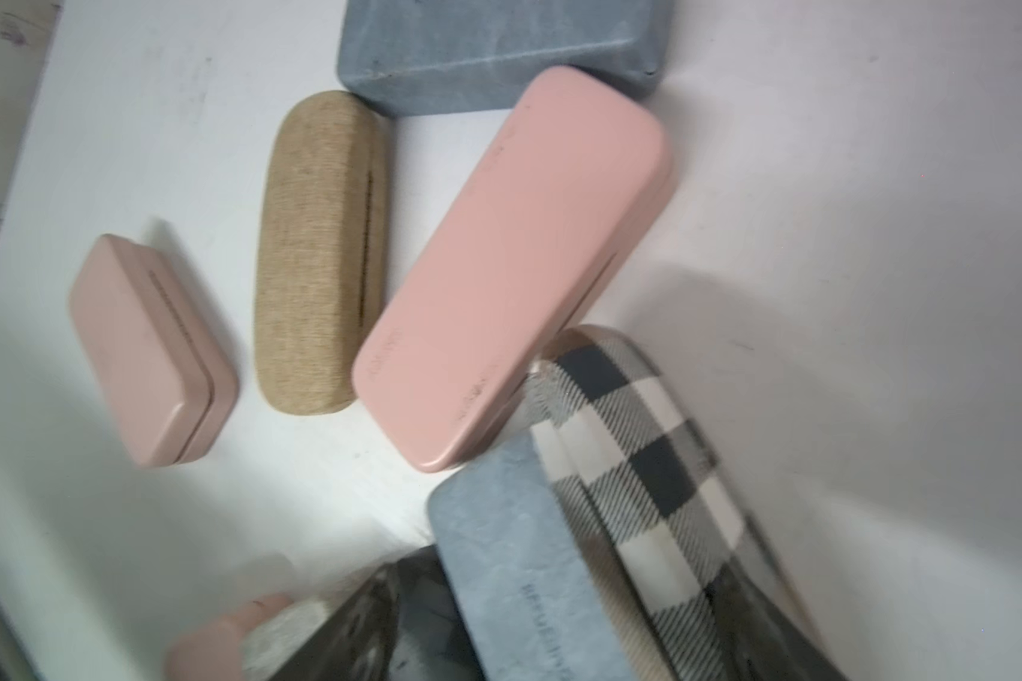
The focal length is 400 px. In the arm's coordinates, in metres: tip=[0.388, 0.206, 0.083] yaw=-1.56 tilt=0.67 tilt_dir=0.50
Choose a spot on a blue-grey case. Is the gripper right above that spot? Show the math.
Blue-grey case: at (516, 559)
Going straight down, the gripper lands at: (610, 510)
Gap right in the image ≈ -0.019 m
Gap up in the image ≈ -0.005 m
Image right, in the arm's axes = (cos(yaw), sin(yaw)) = (cos(-1.56), sin(-1.56)) = (0.011, -1.000)
Image up, in the arm's axes = (-sin(yaw), cos(yaw)) = (1.000, 0.011)
Move = gap right · image right + gap up · image up = -0.019 · (0.011, -1.000) + (-0.005) · (1.000, 0.011) = (-0.005, 0.019) m
Target = tip + move = (0.388, 0.206) + (-0.005, 0.019) = (0.383, 0.225) m
Distance to move = √((-0.005)² + 0.019²) = 0.01965 m
Lined up (within 0.02 m)? 0.01965 < 0.02, so yes
